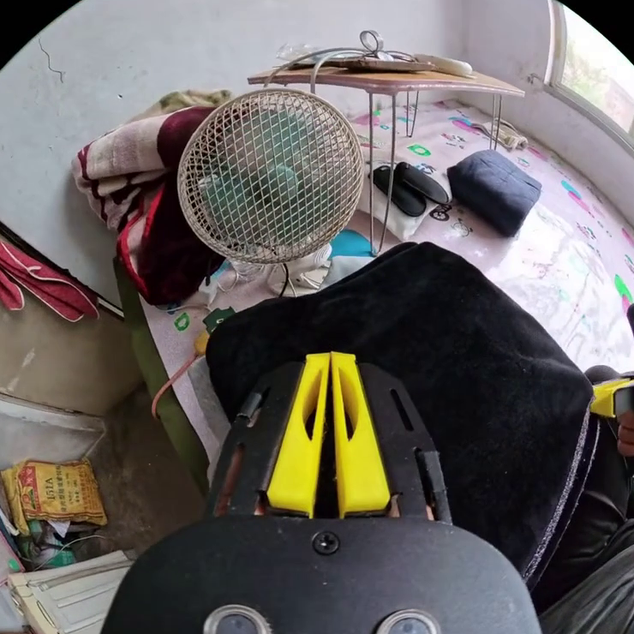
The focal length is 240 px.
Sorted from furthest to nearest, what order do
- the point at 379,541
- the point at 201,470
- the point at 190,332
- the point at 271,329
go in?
the point at 190,332 → the point at 201,470 → the point at 271,329 → the point at 379,541

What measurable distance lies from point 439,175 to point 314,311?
0.875 meters

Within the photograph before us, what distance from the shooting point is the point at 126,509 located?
97.6 cm

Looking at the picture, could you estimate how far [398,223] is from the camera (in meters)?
0.663

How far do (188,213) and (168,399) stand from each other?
1.559 ft

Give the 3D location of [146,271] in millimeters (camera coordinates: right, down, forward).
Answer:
(-510, -158, 624)

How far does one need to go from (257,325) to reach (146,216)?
2.117ft

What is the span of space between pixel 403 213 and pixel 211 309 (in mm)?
638

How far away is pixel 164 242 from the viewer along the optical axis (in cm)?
63.9

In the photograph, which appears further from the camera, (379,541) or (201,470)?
(201,470)

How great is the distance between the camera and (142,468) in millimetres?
1123

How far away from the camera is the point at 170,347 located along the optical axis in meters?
0.633

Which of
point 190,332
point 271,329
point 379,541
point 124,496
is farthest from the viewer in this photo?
point 124,496

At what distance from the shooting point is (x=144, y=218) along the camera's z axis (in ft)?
2.045

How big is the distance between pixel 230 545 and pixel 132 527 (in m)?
2.024

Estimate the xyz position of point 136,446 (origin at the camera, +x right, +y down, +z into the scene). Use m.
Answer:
(-1.239, 0.813, 1.192)

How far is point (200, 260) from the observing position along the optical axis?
705mm

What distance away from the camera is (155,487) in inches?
41.85

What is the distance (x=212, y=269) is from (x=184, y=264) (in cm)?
9.3

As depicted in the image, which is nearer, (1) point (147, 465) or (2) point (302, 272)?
(2) point (302, 272)

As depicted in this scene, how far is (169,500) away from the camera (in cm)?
102.2

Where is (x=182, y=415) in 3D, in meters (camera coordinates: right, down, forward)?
(-0.353, 0.241, 0.534)

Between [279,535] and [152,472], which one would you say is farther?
[152,472]
